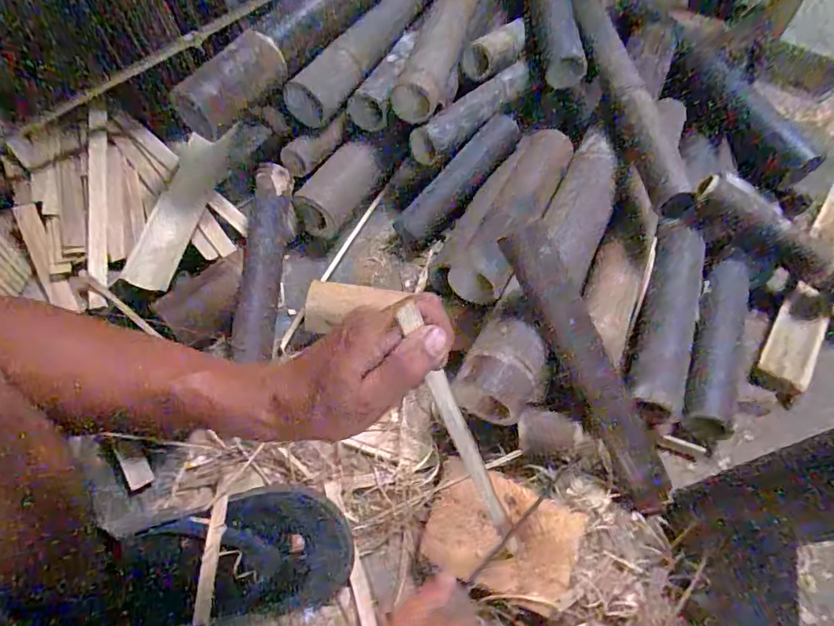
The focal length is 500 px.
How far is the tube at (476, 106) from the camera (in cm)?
79.0
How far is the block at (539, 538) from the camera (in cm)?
55.5
